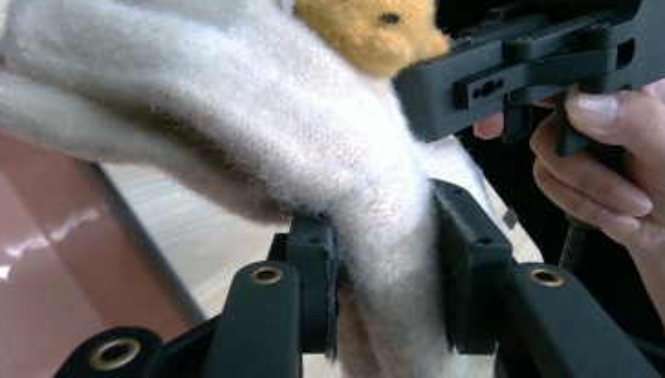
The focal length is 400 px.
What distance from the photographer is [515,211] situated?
63.8 centimetres

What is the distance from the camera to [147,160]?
0.09 metres

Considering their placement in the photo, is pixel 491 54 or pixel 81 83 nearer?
pixel 81 83

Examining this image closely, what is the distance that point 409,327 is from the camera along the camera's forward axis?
0.09 meters

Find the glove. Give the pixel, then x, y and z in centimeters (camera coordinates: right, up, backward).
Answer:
(233,105), at (-2.0, 1.7, -8.3)

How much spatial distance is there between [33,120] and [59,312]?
181 millimetres

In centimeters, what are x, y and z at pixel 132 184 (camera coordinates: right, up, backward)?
(-14.2, 0.3, -28.7)

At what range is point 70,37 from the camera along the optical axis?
85 mm

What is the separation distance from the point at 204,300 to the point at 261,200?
20.5 centimetres

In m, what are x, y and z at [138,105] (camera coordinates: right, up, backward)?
(-0.042, 0.018, -0.087)

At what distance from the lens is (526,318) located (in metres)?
0.06

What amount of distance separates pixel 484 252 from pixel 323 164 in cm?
3.7

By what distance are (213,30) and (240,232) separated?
243mm

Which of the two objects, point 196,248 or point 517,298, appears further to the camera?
point 196,248

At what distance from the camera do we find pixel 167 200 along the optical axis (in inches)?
11.64

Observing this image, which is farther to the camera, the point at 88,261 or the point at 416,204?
the point at 88,261

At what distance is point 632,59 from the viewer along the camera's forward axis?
0.12m

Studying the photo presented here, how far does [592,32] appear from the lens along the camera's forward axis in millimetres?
115
